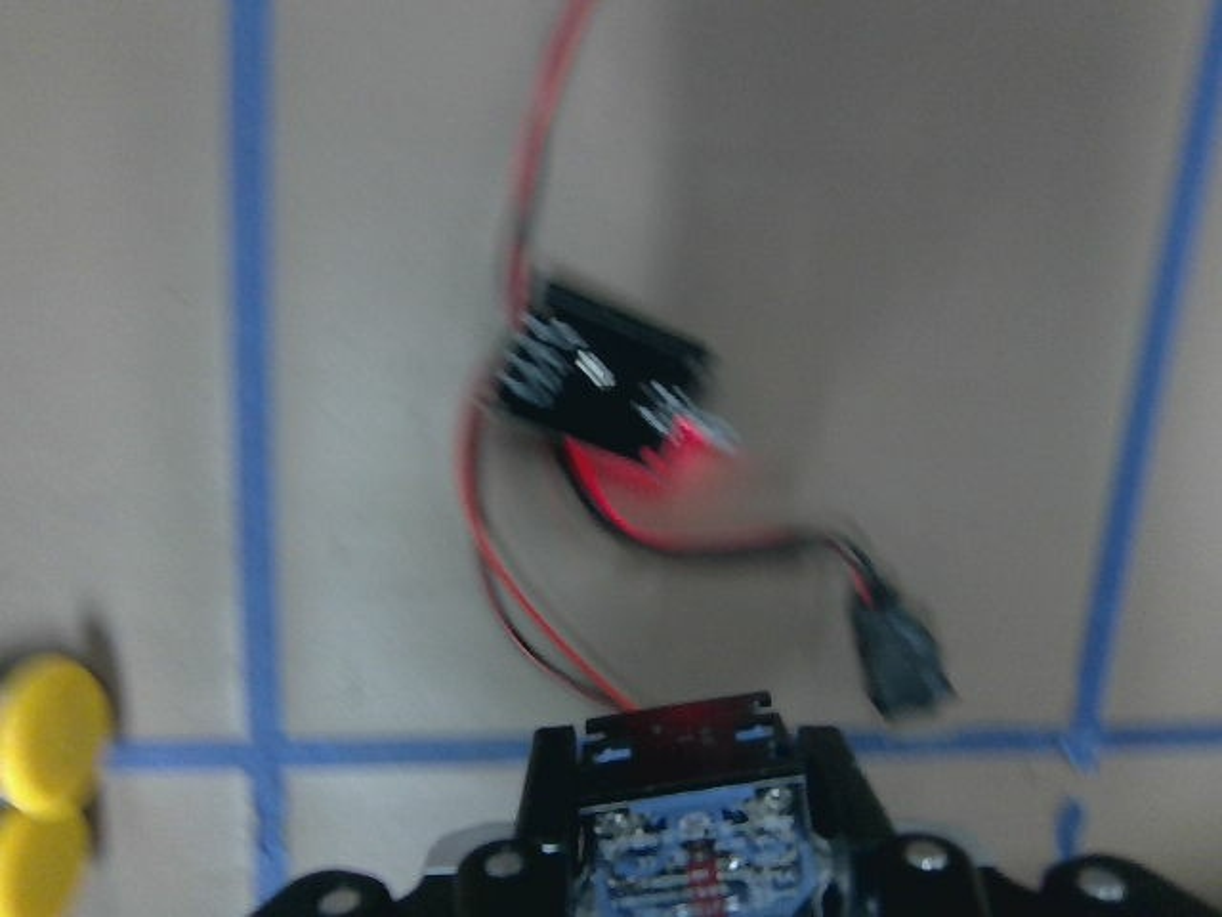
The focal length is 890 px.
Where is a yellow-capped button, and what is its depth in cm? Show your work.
Pixel: (58, 721)
Edge pixels: (57, 656), (57, 816)
Apparent size = 816 - 656 = 160 px
Physical size ≈ 3.9 cm
Depth = focal length * physical size / apparent size = 890 * 3.9 / 160 = 21.7 cm
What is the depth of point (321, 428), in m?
0.228
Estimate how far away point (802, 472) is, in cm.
24.2
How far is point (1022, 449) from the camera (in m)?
0.245
